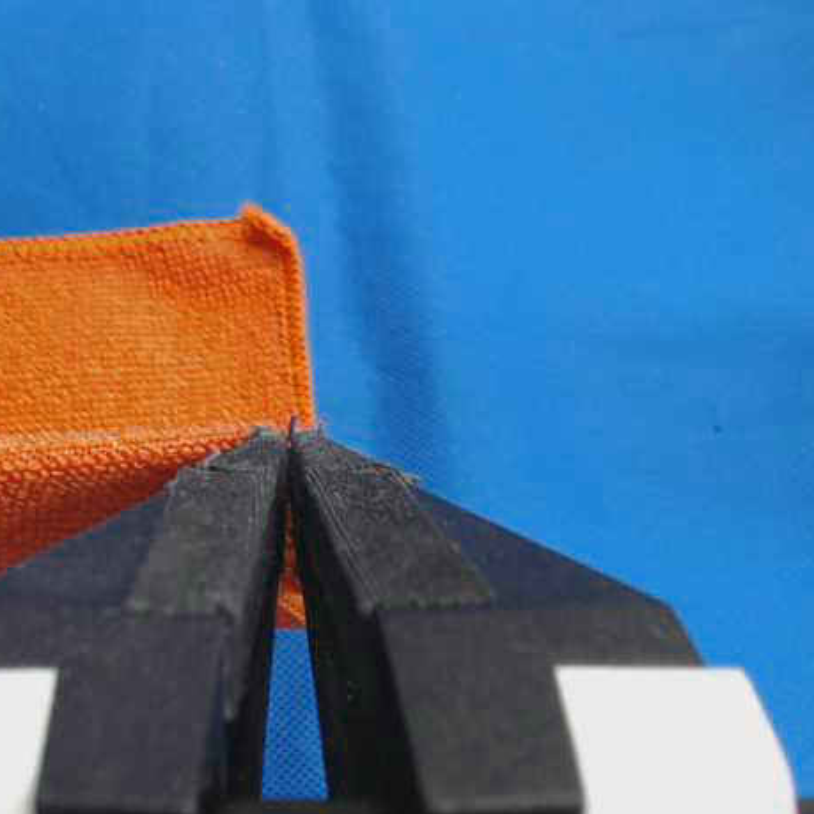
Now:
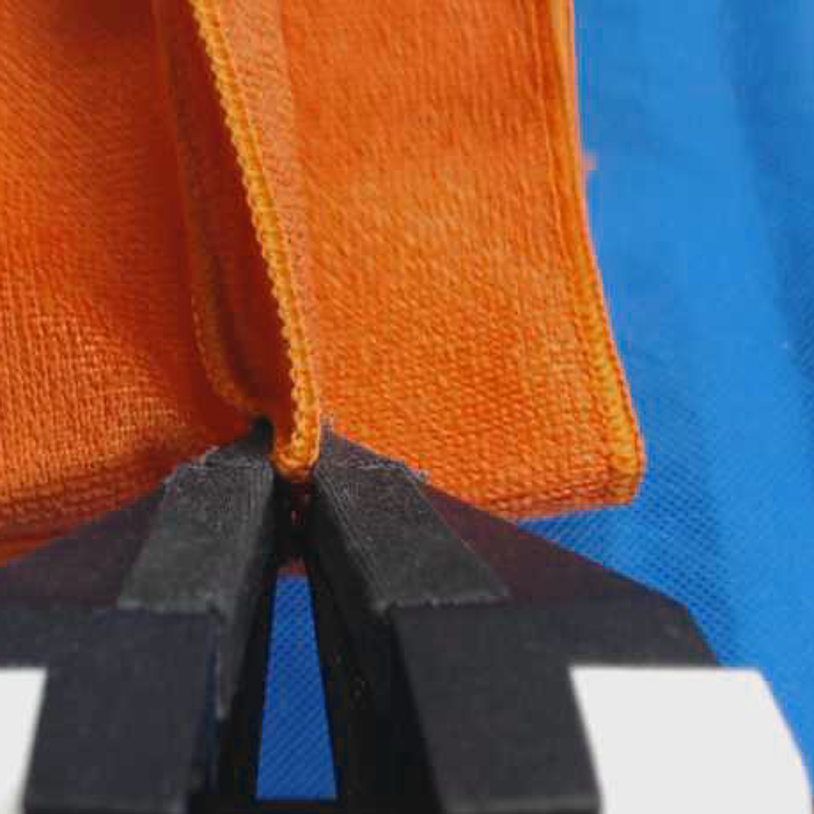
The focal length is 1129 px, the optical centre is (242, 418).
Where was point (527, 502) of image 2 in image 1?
out of view
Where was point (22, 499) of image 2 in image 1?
out of view
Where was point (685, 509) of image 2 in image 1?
out of view
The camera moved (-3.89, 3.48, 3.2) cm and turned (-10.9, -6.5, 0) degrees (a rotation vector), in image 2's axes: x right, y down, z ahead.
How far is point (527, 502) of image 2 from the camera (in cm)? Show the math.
Match in image 1: out of view, so can't triangulate
Estimated depth ≈ 17.2 cm
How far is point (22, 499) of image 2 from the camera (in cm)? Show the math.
Match in image 1: out of view, so can't triangulate
Estimated depth ≈ 16.9 cm
